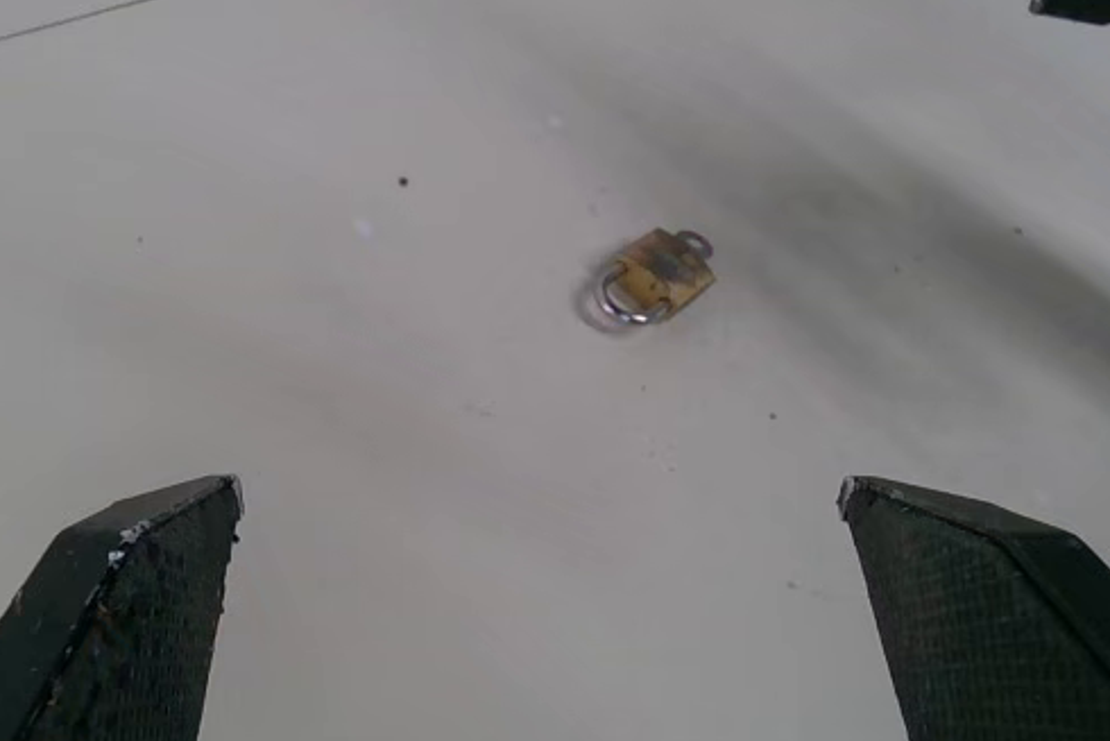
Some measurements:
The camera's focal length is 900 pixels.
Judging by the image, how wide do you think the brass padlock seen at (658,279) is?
0.024 meters
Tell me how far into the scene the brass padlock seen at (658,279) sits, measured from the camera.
0.239 meters
